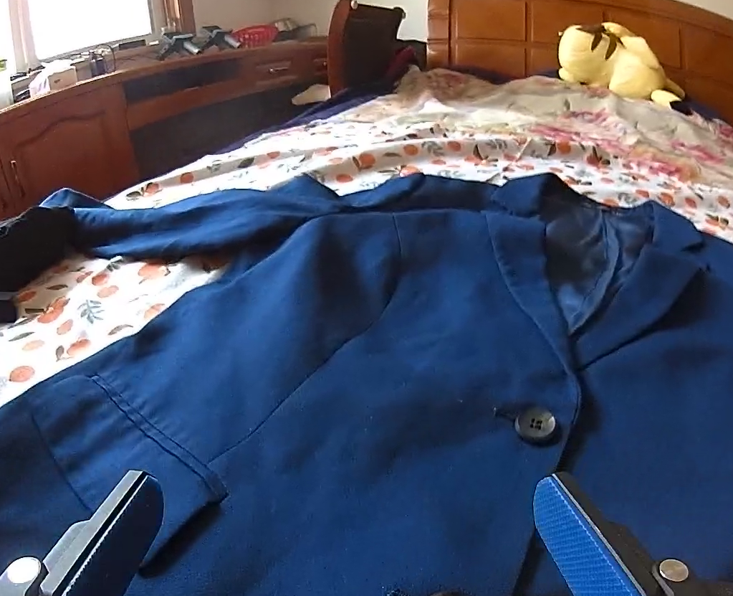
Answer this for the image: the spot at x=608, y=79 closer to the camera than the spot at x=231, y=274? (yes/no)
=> no
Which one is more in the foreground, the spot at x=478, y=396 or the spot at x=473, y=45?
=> spot at x=478, y=396
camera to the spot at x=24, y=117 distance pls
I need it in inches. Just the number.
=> 29.8
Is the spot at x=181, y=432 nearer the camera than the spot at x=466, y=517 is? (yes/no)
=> no
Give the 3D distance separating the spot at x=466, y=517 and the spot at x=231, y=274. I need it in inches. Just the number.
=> 9.7
